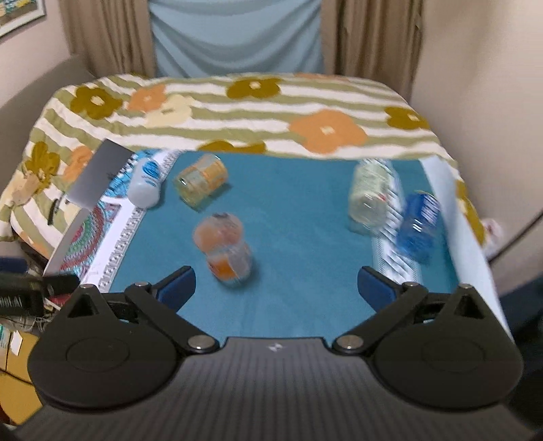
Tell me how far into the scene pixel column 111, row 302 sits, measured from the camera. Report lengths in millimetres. 74 mm
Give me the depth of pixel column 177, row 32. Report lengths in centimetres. 127.6 cm
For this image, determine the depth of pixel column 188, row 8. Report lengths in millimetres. 1155 mm
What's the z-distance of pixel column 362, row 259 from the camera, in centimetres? 35.1 cm
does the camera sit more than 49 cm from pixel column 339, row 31 yes
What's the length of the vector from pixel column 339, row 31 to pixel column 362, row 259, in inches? 56.1 in
